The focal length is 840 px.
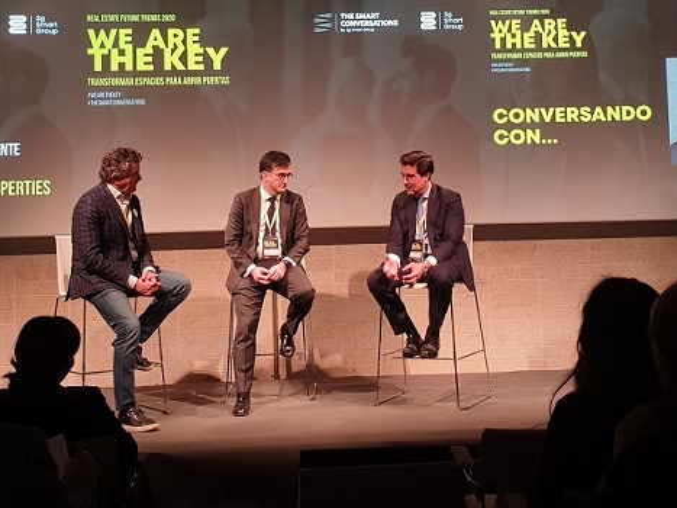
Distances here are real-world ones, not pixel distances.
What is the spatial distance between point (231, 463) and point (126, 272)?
1.36m

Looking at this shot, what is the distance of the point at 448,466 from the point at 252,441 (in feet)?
4.09

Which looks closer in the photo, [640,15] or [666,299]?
[666,299]

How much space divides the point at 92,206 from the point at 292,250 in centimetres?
107

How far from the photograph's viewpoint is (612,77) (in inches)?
207

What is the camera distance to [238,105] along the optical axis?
16.8 feet

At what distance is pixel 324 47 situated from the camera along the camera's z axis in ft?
17.0

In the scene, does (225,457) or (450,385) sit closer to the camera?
(225,457)

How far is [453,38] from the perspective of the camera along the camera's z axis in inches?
205

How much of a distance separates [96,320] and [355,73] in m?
2.25

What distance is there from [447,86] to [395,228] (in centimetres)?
110

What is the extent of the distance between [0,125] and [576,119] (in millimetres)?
3531

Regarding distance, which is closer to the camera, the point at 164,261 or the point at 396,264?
the point at 396,264

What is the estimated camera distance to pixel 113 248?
13.4ft

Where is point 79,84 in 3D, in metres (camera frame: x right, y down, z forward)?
(-1.58, -1.03, 5.09)

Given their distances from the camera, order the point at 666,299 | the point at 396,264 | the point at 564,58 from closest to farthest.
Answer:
the point at 666,299 < the point at 396,264 < the point at 564,58

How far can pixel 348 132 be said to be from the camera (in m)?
5.14

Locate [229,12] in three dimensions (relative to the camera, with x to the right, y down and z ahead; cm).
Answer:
(-67, -149, 517)

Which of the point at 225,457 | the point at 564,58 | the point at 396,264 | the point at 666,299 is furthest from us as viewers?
the point at 564,58

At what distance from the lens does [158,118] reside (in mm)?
5104

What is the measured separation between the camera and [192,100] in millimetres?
5123

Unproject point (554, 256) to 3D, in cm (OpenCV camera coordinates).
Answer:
(144, 1, 558)

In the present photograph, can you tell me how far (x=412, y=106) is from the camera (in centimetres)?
517
